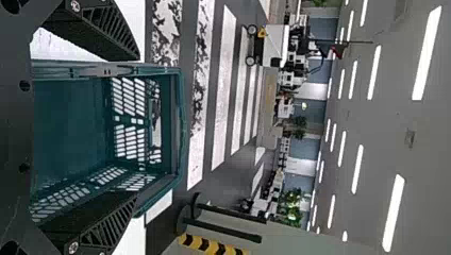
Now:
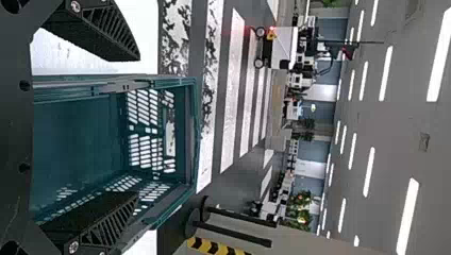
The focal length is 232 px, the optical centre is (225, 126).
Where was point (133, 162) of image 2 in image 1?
[119, 153]
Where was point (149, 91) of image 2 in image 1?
[135, 81]
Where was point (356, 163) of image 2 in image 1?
[346, 160]
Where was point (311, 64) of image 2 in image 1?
[302, 62]
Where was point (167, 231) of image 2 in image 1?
[157, 228]
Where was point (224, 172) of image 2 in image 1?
[216, 170]
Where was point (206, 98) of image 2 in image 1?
[197, 95]
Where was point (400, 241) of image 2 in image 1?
[386, 235]
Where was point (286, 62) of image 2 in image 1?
[277, 60]
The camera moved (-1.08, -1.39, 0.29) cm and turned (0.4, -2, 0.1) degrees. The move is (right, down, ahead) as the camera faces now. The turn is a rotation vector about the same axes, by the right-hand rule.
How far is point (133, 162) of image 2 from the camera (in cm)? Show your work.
In image 1: (119, 153)
Lens distortion: small
Without the rotation = (119, 153) rotated by (-0.4, 2, -0.1) degrees = (129, 154)
Parallax in y = 154 - 162 = -8 px, too small to triangulate
Depth by eye ≈ 44.9 cm
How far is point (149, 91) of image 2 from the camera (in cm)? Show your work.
In image 1: (135, 81)
Lens distortion: small
Without the rotation = (135, 81) rotated by (-0.4, 2, -0.1) degrees = (144, 83)
Parallax in y = 83 - 91 = -8 px, too small to triangulate
Depth by eye ≈ 40.3 cm
